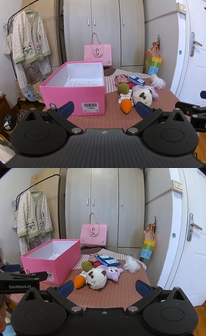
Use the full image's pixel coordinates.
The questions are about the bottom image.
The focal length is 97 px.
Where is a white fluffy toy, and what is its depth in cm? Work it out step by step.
Location: (96, 279)
Edge pixels: (86, 275), (106, 282)
Span in the image = √((106 - 86)² + (282 - 275)²) = 21 px
Actual span ≈ 6.8 cm
Distance from the camera = focal length · actual span / span in the image = 97 · 6.8 / 21 = 31.4 cm
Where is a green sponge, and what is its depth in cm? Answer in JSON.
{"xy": [86, 265], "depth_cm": 39.3}
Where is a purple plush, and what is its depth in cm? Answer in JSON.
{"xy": [114, 272], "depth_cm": 37.3}
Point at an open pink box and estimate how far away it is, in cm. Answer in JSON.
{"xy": [51, 263], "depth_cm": 29.1}
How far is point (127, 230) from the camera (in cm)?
118.3
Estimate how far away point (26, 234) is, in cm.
83.4
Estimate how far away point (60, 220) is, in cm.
127.8
